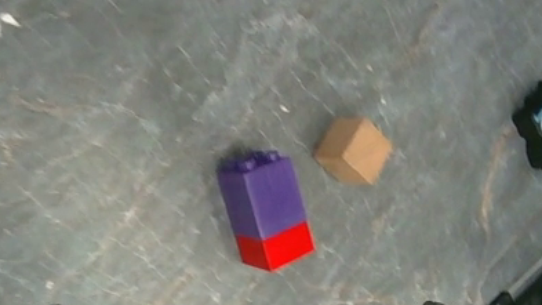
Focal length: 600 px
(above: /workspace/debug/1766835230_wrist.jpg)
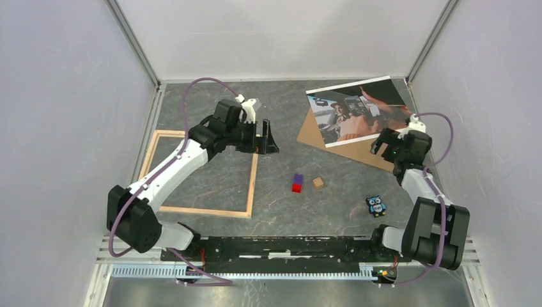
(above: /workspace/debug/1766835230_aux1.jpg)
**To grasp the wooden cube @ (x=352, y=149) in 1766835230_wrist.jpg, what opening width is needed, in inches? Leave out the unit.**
1.7

